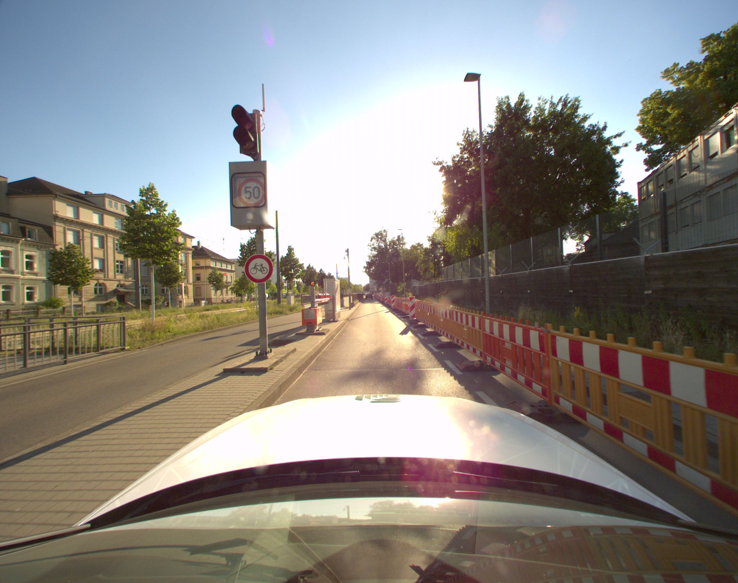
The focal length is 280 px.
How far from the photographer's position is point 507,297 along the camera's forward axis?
13311 mm

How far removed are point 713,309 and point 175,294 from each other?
6922 centimetres

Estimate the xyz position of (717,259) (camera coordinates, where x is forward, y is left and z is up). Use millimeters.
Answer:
(5144, -6396, 553)

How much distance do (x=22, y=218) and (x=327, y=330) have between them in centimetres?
5434

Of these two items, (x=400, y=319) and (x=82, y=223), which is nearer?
(x=400, y=319)

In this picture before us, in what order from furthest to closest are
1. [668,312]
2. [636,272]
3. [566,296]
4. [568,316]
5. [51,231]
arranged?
[51,231] > [566,296] > [568,316] > [636,272] > [668,312]

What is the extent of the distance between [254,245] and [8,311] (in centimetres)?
3446

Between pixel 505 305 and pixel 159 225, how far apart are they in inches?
617

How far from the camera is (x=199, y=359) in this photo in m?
6.57

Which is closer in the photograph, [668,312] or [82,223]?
[668,312]

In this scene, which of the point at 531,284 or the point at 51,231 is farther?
the point at 51,231

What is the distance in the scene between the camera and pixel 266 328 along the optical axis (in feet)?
41.6

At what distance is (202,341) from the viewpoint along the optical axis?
9321 millimetres

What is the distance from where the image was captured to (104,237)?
145ft

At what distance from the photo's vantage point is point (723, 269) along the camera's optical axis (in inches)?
199

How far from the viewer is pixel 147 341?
888 centimetres

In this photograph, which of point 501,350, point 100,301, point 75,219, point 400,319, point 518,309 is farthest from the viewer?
point 100,301

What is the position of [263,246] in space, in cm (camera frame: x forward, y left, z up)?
(2088, 840, 327)

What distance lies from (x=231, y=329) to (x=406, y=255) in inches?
2752

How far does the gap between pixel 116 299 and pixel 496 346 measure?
2417 inches

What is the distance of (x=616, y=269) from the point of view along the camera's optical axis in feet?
24.0

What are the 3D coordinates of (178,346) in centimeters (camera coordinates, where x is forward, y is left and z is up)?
(837, 594, -170)

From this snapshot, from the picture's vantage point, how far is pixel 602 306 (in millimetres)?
7509
